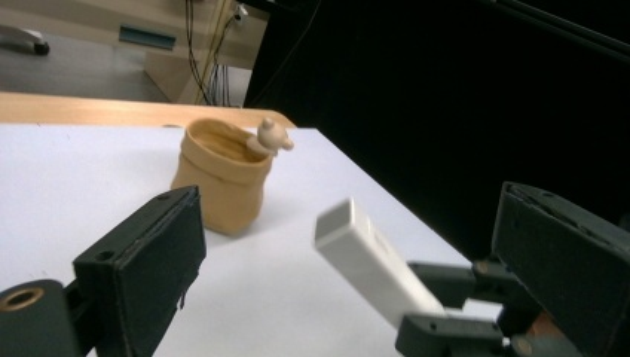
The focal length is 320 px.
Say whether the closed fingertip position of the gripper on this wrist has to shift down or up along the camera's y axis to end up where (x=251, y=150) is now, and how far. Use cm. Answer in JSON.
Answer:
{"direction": "up", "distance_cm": 3.2}

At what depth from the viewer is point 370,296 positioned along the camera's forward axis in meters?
0.136

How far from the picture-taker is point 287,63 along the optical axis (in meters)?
1.406

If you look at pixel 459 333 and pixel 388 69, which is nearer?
pixel 459 333

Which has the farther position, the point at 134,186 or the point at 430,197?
the point at 430,197

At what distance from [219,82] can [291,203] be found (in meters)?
1.524

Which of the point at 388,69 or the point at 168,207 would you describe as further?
the point at 388,69

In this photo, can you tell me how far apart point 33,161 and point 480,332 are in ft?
1.124

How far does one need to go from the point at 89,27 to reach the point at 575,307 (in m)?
1.522

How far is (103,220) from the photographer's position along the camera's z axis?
25.0 centimetres

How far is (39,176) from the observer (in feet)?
0.850

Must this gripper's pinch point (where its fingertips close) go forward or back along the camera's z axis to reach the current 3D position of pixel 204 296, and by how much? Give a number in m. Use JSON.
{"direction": "forward", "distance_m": 0.122}

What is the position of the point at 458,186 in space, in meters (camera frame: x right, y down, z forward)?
(0.491, 0.027, 1.107)

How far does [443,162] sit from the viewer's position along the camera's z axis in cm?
113.7

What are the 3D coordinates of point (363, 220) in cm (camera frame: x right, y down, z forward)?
(1.9, 1.7, 12.7)

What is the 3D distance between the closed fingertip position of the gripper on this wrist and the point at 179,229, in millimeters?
56

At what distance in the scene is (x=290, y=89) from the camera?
1494 mm

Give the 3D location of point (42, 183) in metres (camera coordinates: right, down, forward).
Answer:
(-0.217, 0.004, 0.254)

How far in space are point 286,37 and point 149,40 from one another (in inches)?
22.06

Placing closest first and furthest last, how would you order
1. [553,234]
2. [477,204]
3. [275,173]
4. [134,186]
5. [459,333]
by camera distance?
[553,234], [459,333], [134,186], [275,173], [477,204]

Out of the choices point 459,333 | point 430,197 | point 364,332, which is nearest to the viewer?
point 459,333

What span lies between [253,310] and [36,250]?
5.91 inches

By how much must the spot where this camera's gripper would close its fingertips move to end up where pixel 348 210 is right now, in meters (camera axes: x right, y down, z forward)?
(0.003, 0.005, 0.011)

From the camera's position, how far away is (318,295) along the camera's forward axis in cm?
28.2

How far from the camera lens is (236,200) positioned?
27.2 centimetres

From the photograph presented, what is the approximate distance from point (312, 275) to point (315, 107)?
1.377 metres

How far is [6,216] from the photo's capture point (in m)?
0.221
